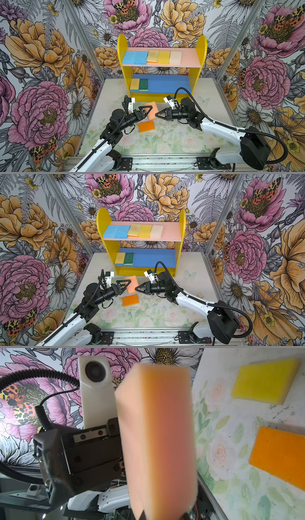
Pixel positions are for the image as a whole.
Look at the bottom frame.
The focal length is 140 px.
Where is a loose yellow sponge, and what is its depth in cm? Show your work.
Position in the image: (265, 381)
Endpoints: (238, 373), (292, 382)
Apparent span = √((292 − 238)² + (382 − 373)²) = 55 px
Physical span ≈ 10.7 cm
Distance from the camera = focal length × physical span / apparent span = 140 × 10.7 / 55 = 27.2 cm
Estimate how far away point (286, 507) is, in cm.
21.8
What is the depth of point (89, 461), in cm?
16.5
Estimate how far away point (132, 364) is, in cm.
55.8
